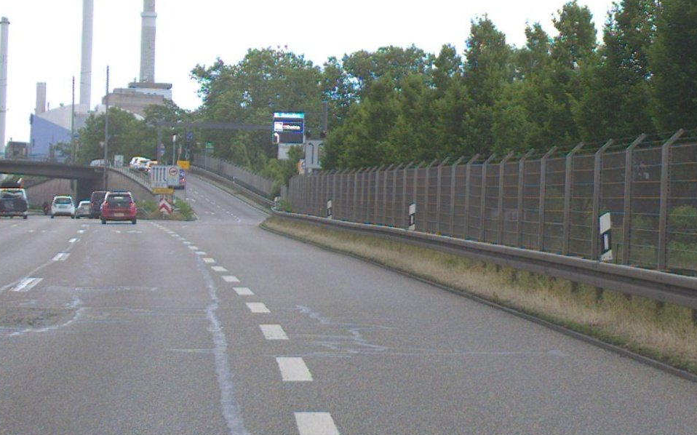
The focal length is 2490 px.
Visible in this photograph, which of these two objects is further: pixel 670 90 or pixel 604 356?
pixel 670 90

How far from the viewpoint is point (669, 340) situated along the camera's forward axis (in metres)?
24.1

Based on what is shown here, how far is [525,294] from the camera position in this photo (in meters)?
35.1

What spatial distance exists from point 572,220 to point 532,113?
899 inches

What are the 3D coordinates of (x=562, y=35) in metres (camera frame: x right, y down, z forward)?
(5.35, -4.54, 62.40)

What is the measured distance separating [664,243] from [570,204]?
8.15 m

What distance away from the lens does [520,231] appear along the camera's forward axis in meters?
44.8

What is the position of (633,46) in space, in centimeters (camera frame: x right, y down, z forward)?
(527, -314, 4605)

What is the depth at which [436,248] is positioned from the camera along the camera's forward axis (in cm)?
5342

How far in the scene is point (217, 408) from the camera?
1785 centimetres

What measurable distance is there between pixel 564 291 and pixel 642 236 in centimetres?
148

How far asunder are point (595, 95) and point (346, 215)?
78.0 ft

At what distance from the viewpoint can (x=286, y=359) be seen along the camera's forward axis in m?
23.3

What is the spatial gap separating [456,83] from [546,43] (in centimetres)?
1551

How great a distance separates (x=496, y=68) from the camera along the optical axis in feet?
231

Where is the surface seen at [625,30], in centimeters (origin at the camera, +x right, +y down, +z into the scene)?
(513, -345, 4611)

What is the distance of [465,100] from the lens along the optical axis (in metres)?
70.3

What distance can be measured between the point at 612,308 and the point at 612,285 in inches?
38.1

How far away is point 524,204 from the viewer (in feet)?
147
